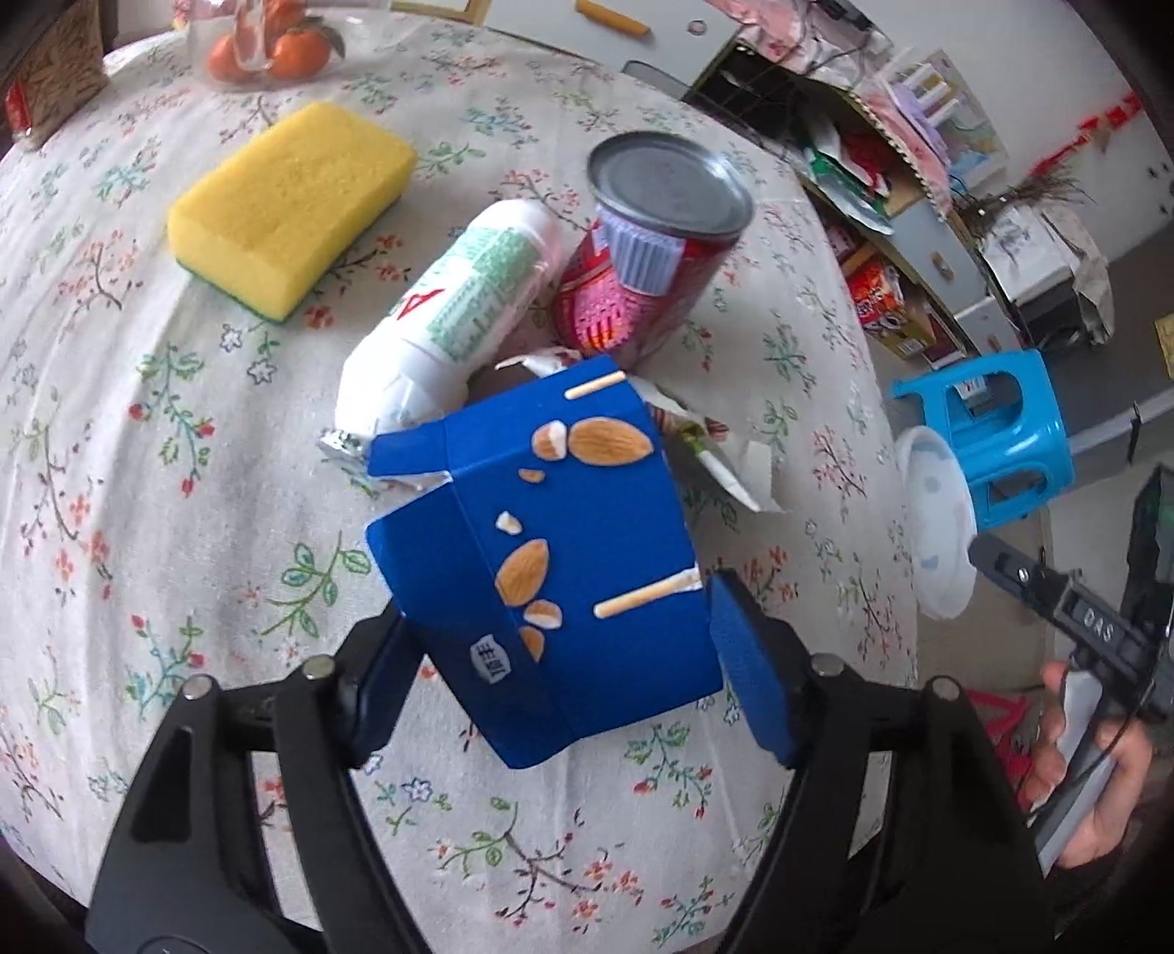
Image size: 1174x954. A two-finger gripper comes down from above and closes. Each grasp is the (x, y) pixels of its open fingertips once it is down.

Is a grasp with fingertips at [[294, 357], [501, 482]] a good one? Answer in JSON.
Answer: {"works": true}

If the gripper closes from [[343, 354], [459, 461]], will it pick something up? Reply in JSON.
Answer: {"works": true}

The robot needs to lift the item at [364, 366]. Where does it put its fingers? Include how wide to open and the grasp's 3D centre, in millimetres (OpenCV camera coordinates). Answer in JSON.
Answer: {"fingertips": [[346, 325], [505, 424]], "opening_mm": 63, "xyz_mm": [-47, -28, 136]}

